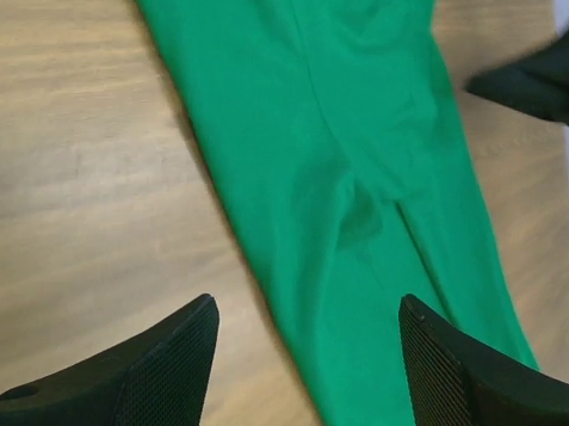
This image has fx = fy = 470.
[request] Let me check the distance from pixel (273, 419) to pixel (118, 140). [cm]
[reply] 18.5cm
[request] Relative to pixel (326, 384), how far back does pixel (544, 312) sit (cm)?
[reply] 25.5cm
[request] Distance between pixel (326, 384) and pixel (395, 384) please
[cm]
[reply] 7.8cm
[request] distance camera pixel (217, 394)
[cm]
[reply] 26.0cm
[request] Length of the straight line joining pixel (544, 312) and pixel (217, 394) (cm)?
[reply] 48.4cm
